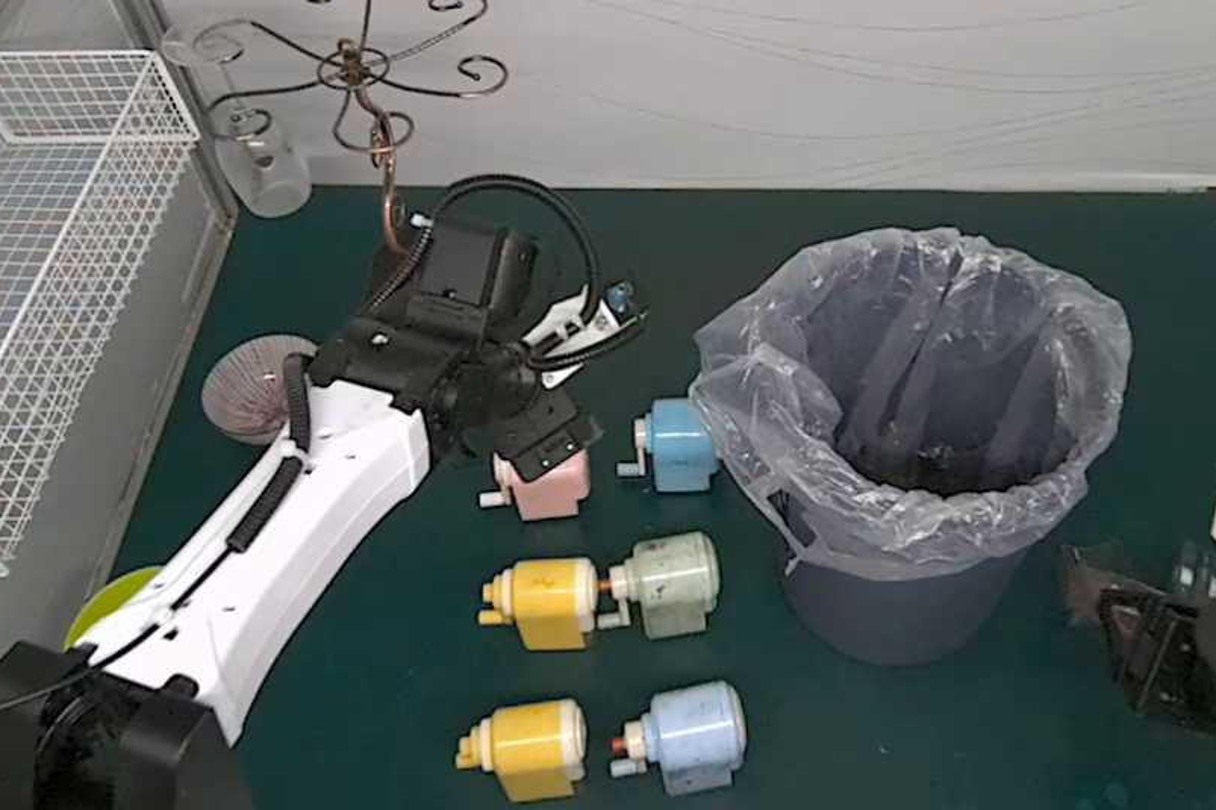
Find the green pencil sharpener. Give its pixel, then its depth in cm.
(674, 580), 85.9 cm
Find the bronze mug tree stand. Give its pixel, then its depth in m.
(368, 79), 0.889 m
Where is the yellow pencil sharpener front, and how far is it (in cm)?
(536, 750), 77.4 cm
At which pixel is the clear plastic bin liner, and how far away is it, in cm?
(889, 398), 87.6 cm
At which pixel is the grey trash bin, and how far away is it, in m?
(927, 621), 0.900 m
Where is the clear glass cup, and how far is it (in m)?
(255, 159), 0.992 m
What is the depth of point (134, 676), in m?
0.435
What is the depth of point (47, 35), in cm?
95.3
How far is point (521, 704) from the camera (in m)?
0.799
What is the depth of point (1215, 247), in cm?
121.5
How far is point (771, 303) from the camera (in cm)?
75.3
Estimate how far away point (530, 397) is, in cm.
75.2
